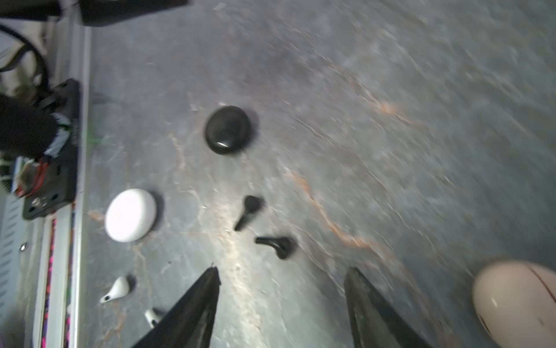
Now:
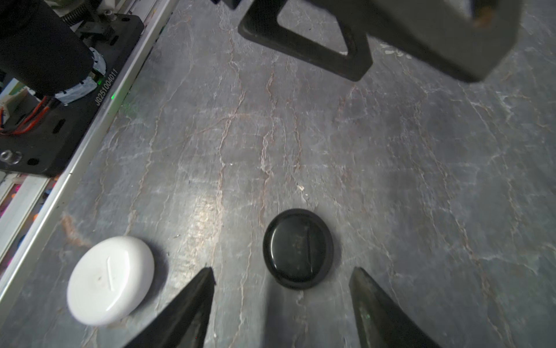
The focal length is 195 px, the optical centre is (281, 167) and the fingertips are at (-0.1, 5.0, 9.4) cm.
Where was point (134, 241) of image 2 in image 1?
[135, 189]
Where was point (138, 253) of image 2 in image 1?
[140, 194]
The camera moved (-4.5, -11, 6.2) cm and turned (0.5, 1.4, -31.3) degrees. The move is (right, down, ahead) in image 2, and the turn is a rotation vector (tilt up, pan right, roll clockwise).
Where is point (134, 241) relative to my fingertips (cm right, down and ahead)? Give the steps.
In image 1: (135, 189)
Lens distortion: small
Without the rotation = (135, 189) rotated by (-0.5, -1.4, 31.3) degrees = (137, 109)
Parallax in y = 109 - 241 = -132 px
Pixels from centre = 109 - 167 = -58 px
Depth = (focal length * move down - pixels from centre * move ahead) / parallax = (195 * (-11) - (-58) * 6.2) / (-132) = (-2145 - (-359.6)) / (-132) = -1785.4 / (-132) = 13.5 cm
Right of the camera: about -10.1 cm
Down from the camera: about 4.8 cm
From the fingertips = (right, down, depth) - fingertips = (-10.1, 4.8, 13.5) - (-0.1, 5.0, 9.4) = (-10.0, -0.2, 4.1) cm
Would closing now pinch that exact spot? no
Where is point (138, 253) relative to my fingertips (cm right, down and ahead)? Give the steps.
In image 1: (140, 194)
Lens distortion: small
Without the rotation = (140, 194) rotated by (-0.5, -1.4, 31.3) degrees = (139, 116)
Parallax in y = 116 - 253 = -137 px
Pixels from centre = 116 - 167 = -51 px
Depth = (focal length * move down - pixels from centre * move ahead) / parallax = (195 * (-11) - (-51) * 6.2) / (-137) = (-2145 - (-316.2)) / (-137) = -1828.8 / (-137) = 13.3 cm
Right of the camera: about -9.8 cm
Down from the camera: about 5.5 cm
From the fingertips = (right, down, depth) - fingertips = (-9.8, 5.5, 13.3) - (-0.1, 5.0, 9.4) = (-9.7, 0.5, 3.9) cm
Would closing now pinch that exact spot? no
